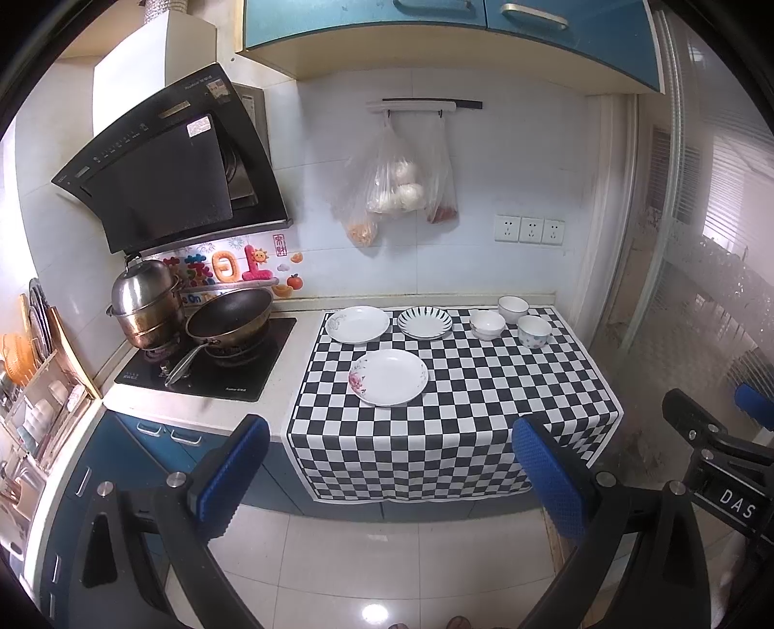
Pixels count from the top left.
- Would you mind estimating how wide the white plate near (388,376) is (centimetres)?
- Best guess: 20.8 centimeters.
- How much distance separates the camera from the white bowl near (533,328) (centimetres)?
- About 88.1 centimeters from the camera.
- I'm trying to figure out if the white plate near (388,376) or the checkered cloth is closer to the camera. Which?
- Closer: the checkered cloth
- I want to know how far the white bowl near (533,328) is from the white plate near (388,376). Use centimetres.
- 49.0 centimeters
